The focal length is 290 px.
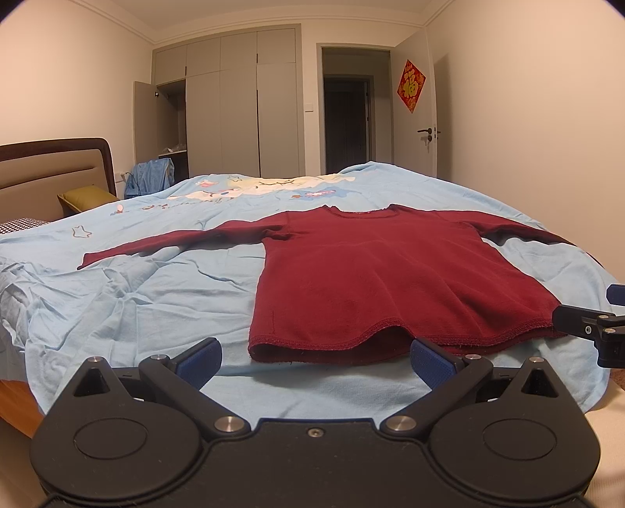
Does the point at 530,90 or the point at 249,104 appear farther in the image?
the point at 249,104

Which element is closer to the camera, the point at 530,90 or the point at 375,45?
the point at 530,90

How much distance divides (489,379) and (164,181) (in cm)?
289.7

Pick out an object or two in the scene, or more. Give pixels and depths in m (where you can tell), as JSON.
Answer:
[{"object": "wardrobe", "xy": [234, 106], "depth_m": 2.647}, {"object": "dark open doorway", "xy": [348, 125], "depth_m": 4.170}, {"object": "yellow-green pillow", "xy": [84, 195], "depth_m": 1.361}, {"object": "light blue bedsheet", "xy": [156, 297], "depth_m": 0.311}, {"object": "padded headboard", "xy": [47, 176]}]

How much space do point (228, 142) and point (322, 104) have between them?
3.495 feet

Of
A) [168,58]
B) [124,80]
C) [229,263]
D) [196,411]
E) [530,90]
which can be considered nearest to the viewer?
[196,411]

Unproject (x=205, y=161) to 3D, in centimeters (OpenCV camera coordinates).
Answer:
(-122.0, -115.5, 283.2)

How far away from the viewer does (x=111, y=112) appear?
6.259 feet

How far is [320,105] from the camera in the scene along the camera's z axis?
2722mm

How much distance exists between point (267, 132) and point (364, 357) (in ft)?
9.85

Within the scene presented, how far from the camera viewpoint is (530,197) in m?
1.54

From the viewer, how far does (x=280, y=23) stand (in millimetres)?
2330

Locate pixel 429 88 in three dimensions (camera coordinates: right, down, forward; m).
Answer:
(0.937, -1.536, 2.018)

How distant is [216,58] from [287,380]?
342.7 centimetres

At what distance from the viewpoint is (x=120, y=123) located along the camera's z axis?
6.806ft

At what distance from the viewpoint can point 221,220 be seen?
2.295ft

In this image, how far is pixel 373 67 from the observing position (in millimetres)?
3356

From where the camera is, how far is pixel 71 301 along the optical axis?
0.30 meters
